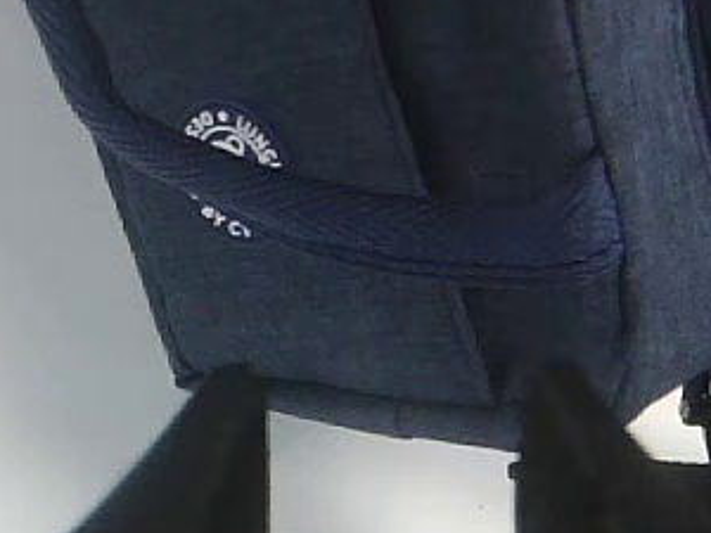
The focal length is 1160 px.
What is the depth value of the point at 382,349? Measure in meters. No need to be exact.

That's 0.26 m.

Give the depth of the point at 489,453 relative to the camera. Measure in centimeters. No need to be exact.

43 cm, roughly.

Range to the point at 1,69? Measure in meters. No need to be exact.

Depth: 0.32 m.

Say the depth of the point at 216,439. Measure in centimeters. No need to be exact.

It's 10 cm away.

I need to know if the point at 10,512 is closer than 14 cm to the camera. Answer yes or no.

no

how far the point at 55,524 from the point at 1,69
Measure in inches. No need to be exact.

About 5 in.

